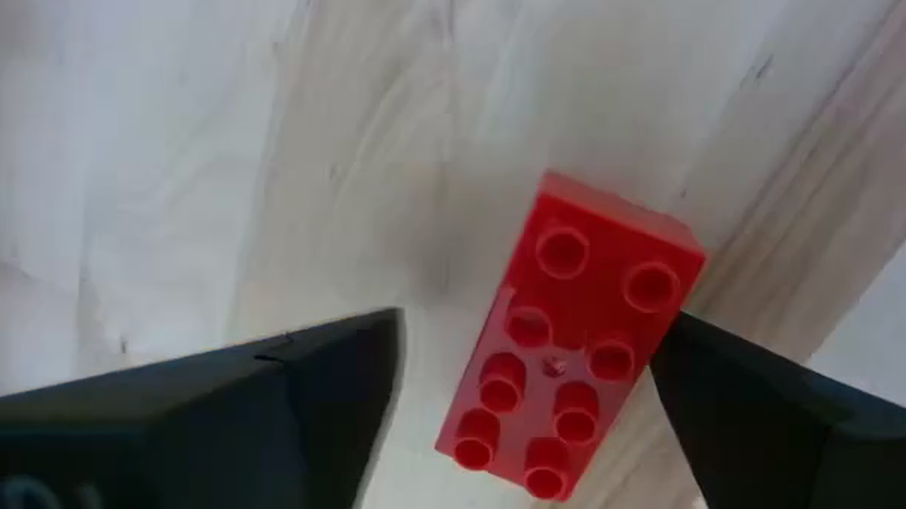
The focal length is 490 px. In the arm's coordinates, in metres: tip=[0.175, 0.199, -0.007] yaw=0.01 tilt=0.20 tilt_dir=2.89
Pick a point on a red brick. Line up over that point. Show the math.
Red brick: at (574, 346)
Where the gripper would land: (526, 328)
Offset right in the picture ~ 0.011 m
Offset up in the picture ~ 0.005 m (measured in the arm's xy plane; from this camera angle, the point appears below the landing spot)
Picture right, in the arm's axes = (cos(yaw), sin(yaw)) = (cos(0.01), sin(0.01)) = (1.000, 0.010)
Picture up, in the arm's axes = (-sin(yaw), cos(yaw)) = (-0.010, 1.000)
Move = offset right * picture right + offset up * picture up = 0.011 * (1.000, 0.010) + 0.005 * (-0.010, 1.000) = (0.011, 0.005) m
Goal = tip + move = (0.175, 0.199) + (0.011, 0.005) = (0.186, 0.204) m
Distance to move = sqrt(0.011**2 + 0.005**2) = 0.012 m
Already lined up (within 0.02 m)? 0.012 < 0.02, so yes
